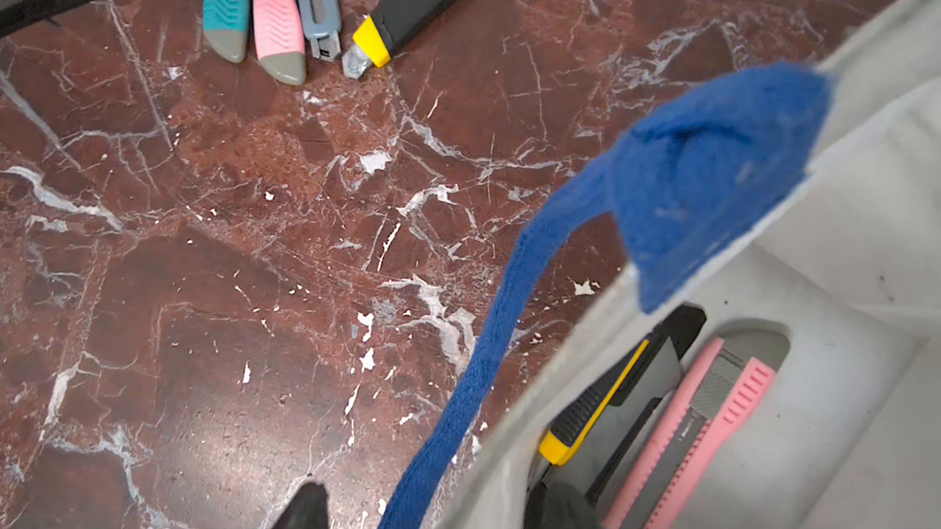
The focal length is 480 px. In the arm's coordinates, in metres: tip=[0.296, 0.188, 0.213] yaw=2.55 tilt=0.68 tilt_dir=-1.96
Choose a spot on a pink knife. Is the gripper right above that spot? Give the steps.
Pink knife: pixel (694, 436)
Spot straight below the gripper: (484, 390)
Gap right in the image ≈ 0.115 m
Gap up in the image ≈ -0.018 m
Image right, in the arm's axes = (cos(yaw), sin(yaw)) = (cos(2.55), sin(2.55)) = (-0.830, 0.558)
Image up, in the arm's axes = (-sin(yaw), cos(yaw)) = (-0.558, -0.830)
Move = gap right × image right + gap up × image up = 0.115 × (-0.830, 0.558) + (-0.018) × (-0.558, -0.830) = (-0.085, 0.079) m
Goal = tip + move = (0.296, 0.188) + (-0.085, 0.079) = (0.211, 0.267) m
Length of the move = √((-0.085)² + 0.079²) = 0.116 m
Lined up (within 0.02 m)? 0.116 ≥ 0.02, so no
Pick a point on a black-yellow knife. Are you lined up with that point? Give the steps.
Black-yellow knife: pixel (613, 398)
Spot straight below the gripper: (484, 390)
Gap right in the image ≈ 0.071 m
Gap up in the image ≈ 0.001 m
Image right, in the arm's axes = (cos(yaw), sin(yaw)) = (cos(2.55), sin(2.55)) = (-0.830, 0.558)
Image up, in the arm's axes = (-sin(yaw), cos(yaw)) = (-0.558, -0.830)
Move = gap right × image right + gap up × image up = 0.071 × (-0.830, 0.558) + 0.001 × (-0.558, -0.830) = (-0.059, 0.039) m
Goal = tip + move = (0.296, 0.188) + (-0.059, 0.039) = (0.237, 0.227) m
Length of the move = √((-0.059)² + 0.039²) = 0.071 m
Lined up (within 0.02 m)? 0.071 ≥ 0.02, so no
